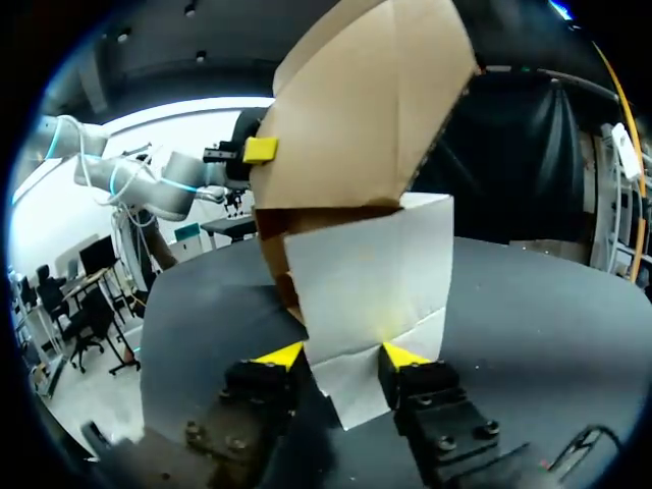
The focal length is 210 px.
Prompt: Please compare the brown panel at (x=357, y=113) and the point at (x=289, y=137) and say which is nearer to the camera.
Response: The brown panel at (x=357, y=113)

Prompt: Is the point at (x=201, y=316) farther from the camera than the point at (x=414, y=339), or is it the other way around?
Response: The point at (x=201, y=316)

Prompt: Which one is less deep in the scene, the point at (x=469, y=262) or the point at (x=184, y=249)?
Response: The point at (x=469, y=262)

